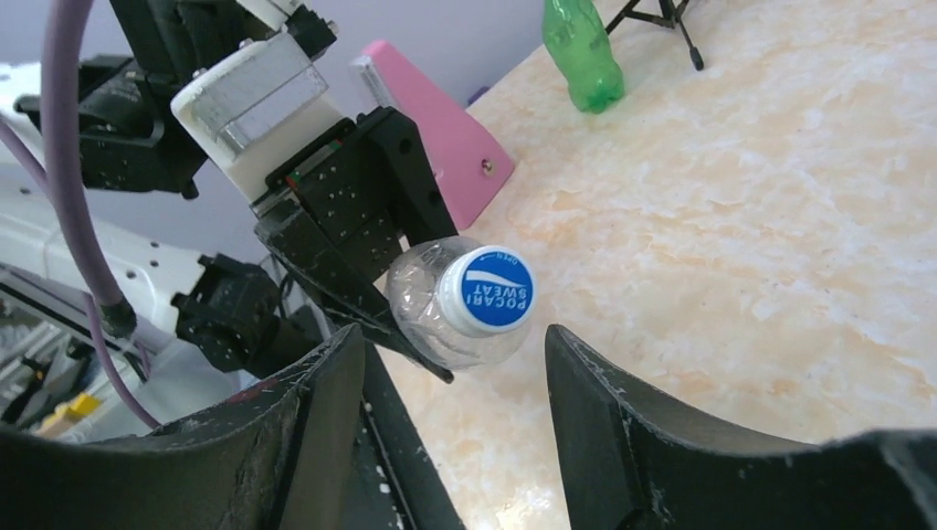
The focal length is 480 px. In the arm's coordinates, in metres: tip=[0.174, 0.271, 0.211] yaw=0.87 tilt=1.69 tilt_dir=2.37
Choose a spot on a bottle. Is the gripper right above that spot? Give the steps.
Bottle: at (460, 281)
Where the gripper would land: below the picture
Offset right in the picture ≈ 0.006 m
Offset up in the picture ≈ 0.014 m
Picture right, in the arm's axes = (cos(yaw), sin(yaw)) = (cos(0.87), sin(0.87)) = (0.645, 0.764)
Picture up, in the arm's axes = (-sin(yaw), cos(yaw)) = (-0.764, 0.645)
Move = offset right × picture right + offset up × picture up = 0.006 × (0.645, 0.764) + 0.014 × (-0.764, 0.645) = (-0.007, 0.014) m
New position = tip + move = (0.174, 0.271) + (-0.007, 0.014) = (0.167, 0.285) m
Length of the move = √((-0.007)² + 0.014²) = 0.016 m
Lined up (within 0.02 m)? 0.016 < 0.02, so yes
